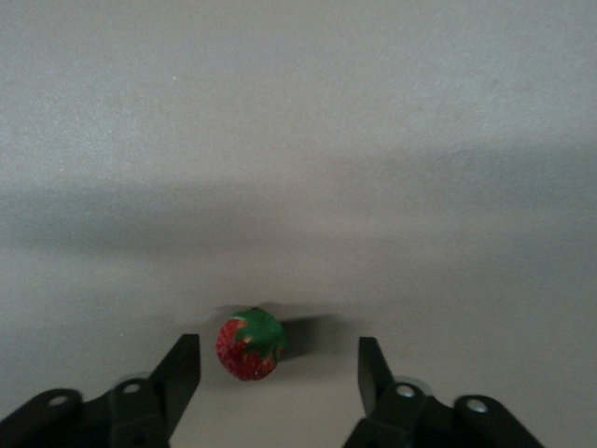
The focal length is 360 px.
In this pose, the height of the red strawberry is 0.024 m.
